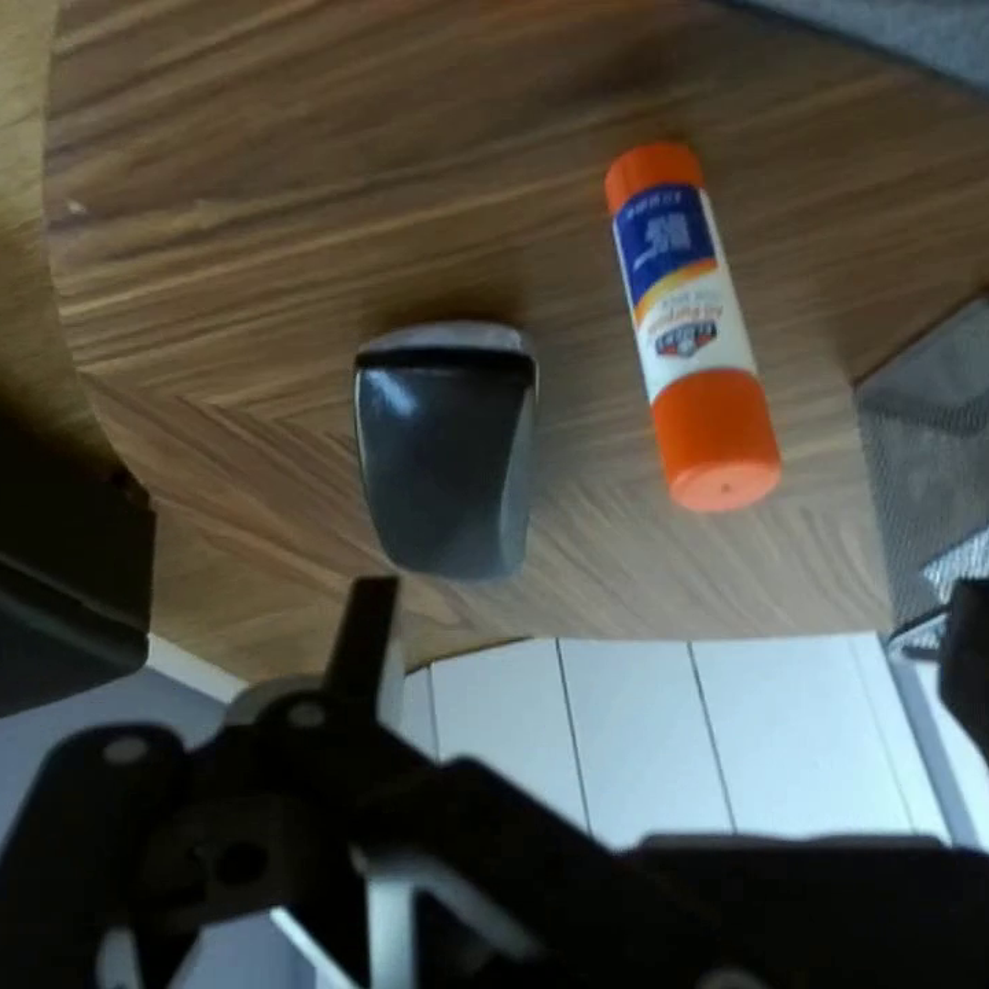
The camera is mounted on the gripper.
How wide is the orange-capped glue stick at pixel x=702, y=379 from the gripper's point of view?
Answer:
Around 27 millimetres
